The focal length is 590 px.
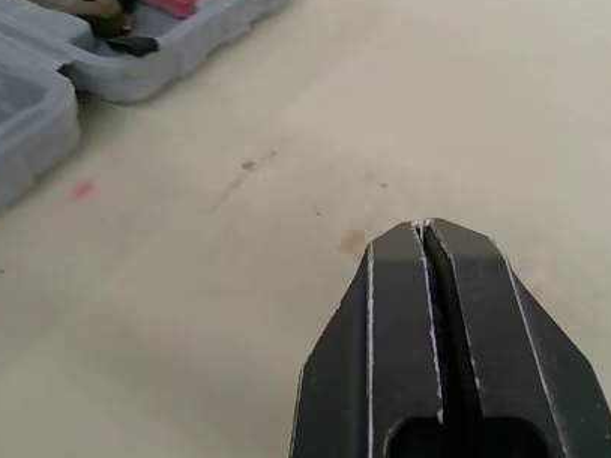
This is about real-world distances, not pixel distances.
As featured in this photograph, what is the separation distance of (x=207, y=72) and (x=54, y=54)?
0.05m

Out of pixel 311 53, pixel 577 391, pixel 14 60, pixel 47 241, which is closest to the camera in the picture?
pixel 577 391

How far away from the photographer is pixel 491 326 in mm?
64

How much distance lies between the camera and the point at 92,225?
6.95 inches

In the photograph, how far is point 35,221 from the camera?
0.18 meters

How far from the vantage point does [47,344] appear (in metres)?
0.15

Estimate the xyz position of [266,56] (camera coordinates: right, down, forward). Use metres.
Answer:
(-0.015, -0.067, 0.227)

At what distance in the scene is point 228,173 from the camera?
19.0 centimetres

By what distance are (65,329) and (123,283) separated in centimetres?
1.8

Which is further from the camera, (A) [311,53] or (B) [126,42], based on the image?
(A) [311,53]

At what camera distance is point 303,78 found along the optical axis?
0.22m

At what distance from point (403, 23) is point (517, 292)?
0.20 meters

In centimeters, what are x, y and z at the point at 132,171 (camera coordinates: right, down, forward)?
(-5.4, -1.8, 18.9)

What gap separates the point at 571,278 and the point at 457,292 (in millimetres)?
113

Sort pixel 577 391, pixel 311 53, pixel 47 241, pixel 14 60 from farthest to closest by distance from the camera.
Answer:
1. pixel 311 53
2. pixel 14 60
3. pixel 47 241
4. pixel 577 391

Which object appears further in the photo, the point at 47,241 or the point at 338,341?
the point at 47,241

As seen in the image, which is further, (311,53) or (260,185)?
(311,53)

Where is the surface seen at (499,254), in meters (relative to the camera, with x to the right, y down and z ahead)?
(0.025, 0.003, 0.075)

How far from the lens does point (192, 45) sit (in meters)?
0.21

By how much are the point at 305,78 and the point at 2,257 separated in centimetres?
11.6

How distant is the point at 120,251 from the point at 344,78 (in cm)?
10.4

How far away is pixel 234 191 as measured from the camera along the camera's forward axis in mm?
185

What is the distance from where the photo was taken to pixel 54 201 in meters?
0.18
